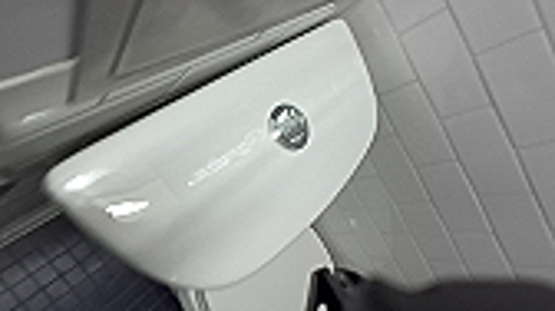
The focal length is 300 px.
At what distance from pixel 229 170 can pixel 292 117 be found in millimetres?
113

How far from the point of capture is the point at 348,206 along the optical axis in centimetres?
73.3

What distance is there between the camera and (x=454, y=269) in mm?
630

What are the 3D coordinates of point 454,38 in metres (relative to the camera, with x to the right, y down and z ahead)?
(0.260, -0.180, 0.423)

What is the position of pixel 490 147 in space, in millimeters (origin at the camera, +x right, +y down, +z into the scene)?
(344, -26, 467)

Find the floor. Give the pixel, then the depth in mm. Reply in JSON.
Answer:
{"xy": [51, 272], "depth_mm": 855}

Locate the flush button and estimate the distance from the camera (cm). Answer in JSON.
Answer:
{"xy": [289, 127], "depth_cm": 36.6}

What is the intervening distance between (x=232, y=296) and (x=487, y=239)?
52.3 cm

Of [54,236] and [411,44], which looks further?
[54,236]

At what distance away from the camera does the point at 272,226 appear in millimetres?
333

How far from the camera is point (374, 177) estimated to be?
2.089 feet

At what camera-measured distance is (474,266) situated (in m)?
0.595

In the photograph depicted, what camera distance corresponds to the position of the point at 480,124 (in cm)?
45.9

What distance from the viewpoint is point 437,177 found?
1.795ft

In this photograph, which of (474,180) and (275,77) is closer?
(275,77)

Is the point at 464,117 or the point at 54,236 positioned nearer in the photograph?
the point at 464,117

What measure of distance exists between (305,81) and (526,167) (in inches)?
14.44

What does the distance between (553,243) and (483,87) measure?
0.288 m

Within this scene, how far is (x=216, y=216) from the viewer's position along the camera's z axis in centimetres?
30.0
